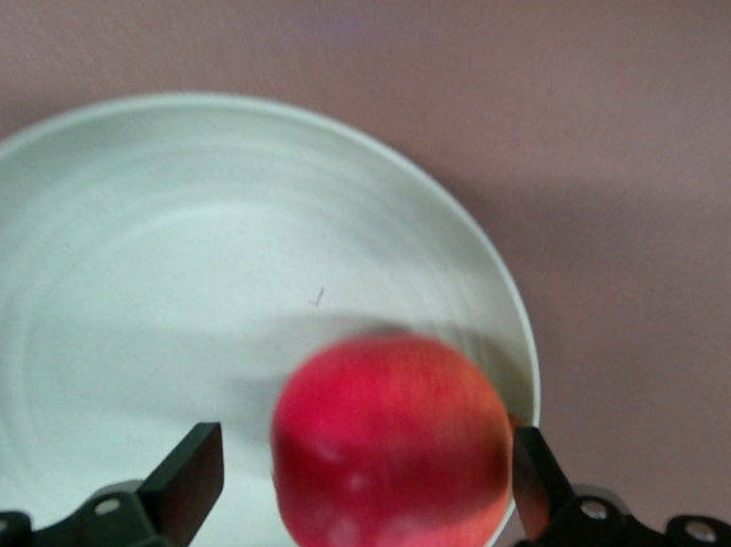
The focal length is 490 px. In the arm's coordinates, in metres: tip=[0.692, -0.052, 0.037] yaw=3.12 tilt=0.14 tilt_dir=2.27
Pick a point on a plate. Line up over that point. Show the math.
Plate: pixel (185, 269)
Going straight down, the gripper lands at: (371, 436)
Gap right in the picture ≈ -0.065 m
Gap up in the picture ≈ 0.052 m
Picture right, in the arm's axes = (cos(yaw), sin(yaw)) = (cos(3.12), sin(3.12)) = (-1.000, 0.022)
Picture up, in the arm's axes = (-sin(yaw), cos(yaw)) = (-0.022, -1.000)
Move = gap right * picture right + gap up * picture up = -0.065 * (-1.000, 0.022) + 0.052 * (-0.022, -1.000) = (0.064, -0.053) m
Target = tip + move = (0.692, -0.052) + (0.064, -0.053) = (0.756, -0.105) m
Length of the move = sqrt(0.064^2 + (-0.053)^2) = 0.083 m
Lined up to begin with (within 0.02 m)? 0.083 >= 0.02, so no
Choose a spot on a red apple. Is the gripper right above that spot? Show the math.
Red apple: pixel (391, 447)
Going straight down, the gripper lands at: (371, 436)
Gap right in the picture ≈ 0.005 m
Gap up in the picture ≈ 0.013 m (measured in the arm's xy plane; from this camera angle, the point appears below the landing spot)
Picture right, in the arm's axes = (cos(yaw), sin(yaw)) = (cos(3.12), sin(3.12)) = (-1.000, 0.022)
Picture up, in the arm's axes = (-sin(yaw), cos(yaw)) = (-0.022, -1.000)
Move = gap right * picture right + gap up * picture up = 0.005 * (-1.000, 0.022) + 0.013 * (-0.022, -1.000) = (-0.005, -0.013) m
Target = tip + move = (0.692, -0.052) + (-0.005, -0.013) = (0.687, -0.065) m
Length of the move = sqrt((-0.005)^2 + (-0.013)^2) = 0.014 m
Lined up (within 0.02 m)? 0.014 < 0.02, so yes
